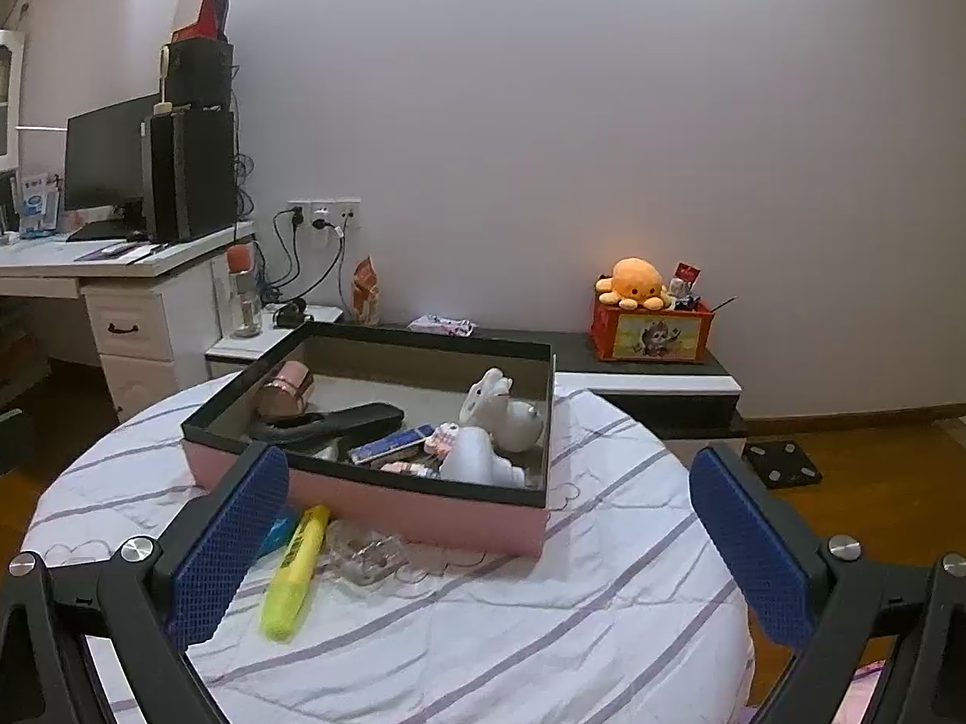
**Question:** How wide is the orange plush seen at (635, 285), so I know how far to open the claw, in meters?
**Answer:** The orange plush seen at (635, 285) is roughly 0.185m across.

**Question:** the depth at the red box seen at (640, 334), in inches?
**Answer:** The z-distance from the camera to the red box seen at (640, 334) is 49.9in.

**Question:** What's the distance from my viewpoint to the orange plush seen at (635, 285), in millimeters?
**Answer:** From the viewpoint of this photo, the orange plush seen at (635, 285) is 1239mm away.

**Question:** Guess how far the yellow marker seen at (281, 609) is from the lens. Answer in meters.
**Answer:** Relative to the camera, the yellow marker seen at (281, 609) sits at a depth of 0.216m.

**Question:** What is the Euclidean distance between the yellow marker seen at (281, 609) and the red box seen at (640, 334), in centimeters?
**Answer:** Going straight from the yellow marker seen at (281, 609) to the red box seen at (640, 334) covers 118.6cm.

